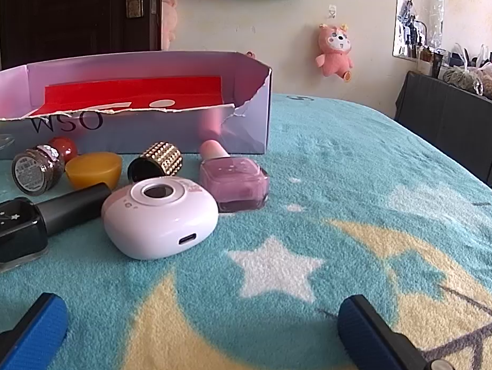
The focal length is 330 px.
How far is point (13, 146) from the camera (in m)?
0.232
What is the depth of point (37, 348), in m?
0.080
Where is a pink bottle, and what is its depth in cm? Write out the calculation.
Pixel: (238, 183)
Edges: (199, 175), (268, 177)
Span in the image = √((268 - 199)² + (177 - 175)²) = 69 px
Actual span ≈ 3.8 cm
Distance from the camera = focal length · actual span / span in the image = 330 · 3.8 / 69 = 18.2 cm
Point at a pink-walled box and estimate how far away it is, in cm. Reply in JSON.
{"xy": [2, 101], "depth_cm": 34.6}
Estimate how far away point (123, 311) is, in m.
0.112
